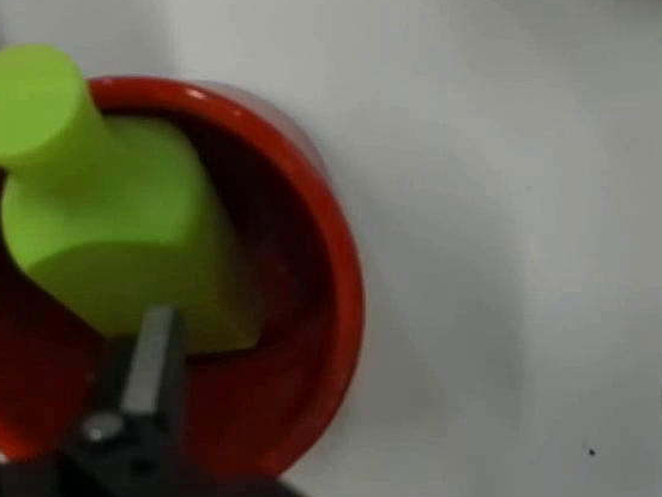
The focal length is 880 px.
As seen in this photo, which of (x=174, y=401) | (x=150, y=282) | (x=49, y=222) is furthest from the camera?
(x=150, y=282)

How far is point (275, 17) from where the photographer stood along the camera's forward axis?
0.239 meters

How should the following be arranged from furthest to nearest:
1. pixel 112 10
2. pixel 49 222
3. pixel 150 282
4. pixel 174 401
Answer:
1. pixel 112 10
2. pixel 150 282
3. pixel 49 222
4. pixel 174 401

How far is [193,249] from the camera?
179 millimetres

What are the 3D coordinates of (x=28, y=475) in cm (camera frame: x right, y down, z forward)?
(-3.9, 2.9, 11.0)

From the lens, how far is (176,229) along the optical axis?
0.173 m

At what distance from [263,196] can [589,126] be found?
0.090m

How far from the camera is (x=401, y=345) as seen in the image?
0.851 feet

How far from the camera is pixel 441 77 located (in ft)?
0.789

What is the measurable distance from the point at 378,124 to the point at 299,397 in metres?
0.086

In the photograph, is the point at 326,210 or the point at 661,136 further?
the point at 661,136

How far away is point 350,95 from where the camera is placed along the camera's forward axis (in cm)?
24.3

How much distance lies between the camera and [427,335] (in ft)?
0.847

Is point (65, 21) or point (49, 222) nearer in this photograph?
point (49, 222)

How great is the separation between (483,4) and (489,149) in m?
0.038

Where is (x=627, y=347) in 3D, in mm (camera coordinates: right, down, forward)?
(83, 28, 256)

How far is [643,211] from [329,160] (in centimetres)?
8.6

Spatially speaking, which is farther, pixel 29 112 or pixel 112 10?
pixel 112 10

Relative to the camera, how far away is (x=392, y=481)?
270mm

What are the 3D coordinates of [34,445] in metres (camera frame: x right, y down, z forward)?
(-0.063, 0.042, 0.183)

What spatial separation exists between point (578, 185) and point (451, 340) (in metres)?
0.056

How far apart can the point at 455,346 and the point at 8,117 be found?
155 millimetres

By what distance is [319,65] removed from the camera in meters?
0.241
